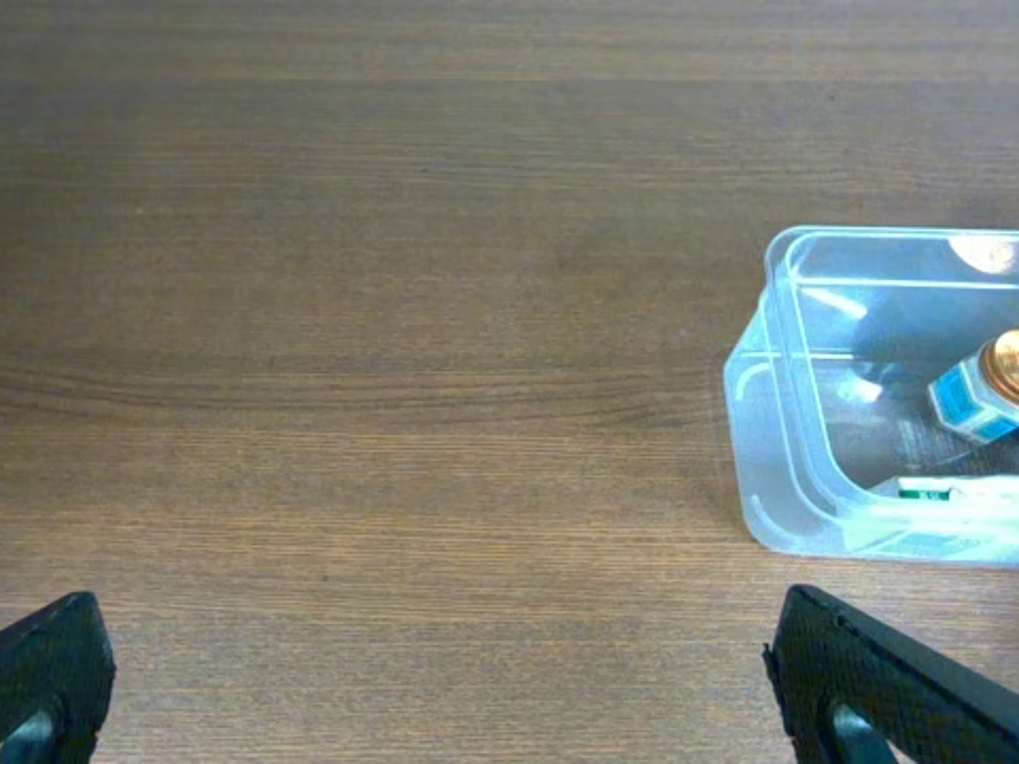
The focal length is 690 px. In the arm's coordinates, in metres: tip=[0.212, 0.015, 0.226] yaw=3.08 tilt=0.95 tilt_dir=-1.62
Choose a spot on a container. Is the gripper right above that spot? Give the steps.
Container: pixel (786, 425)
Going straight down, the gripper lands at: (451, 715)
Error right in the image ~ 0.137 m
Error up in the image ~ 0.105 m
Image right, in the arm's axes = (cos(yaw), sin(yaw)) = (cos(3.08), sin(3.08)) = (-0.998, 0.062)
Image up, in the arm's axes = (-sin(yaw), cos(yaw)) = (-0.062, -0.998)
Move = error right * image right + error up * image up = 0.137 * (-0.998, 0.062) + 0.105 * (-0.062, -0.998) = (-0.143, -0.096) m
Target = tip + move = (0.212, 0.015) + (-0.143, -0.096) = (0.069, -0.081) m
Distance to move = sqrt((-0.143)**2 + (-0.096)**2) = 0.172 m
Lined up (within 0.02 m)? 0.172 >= 0.02, so no
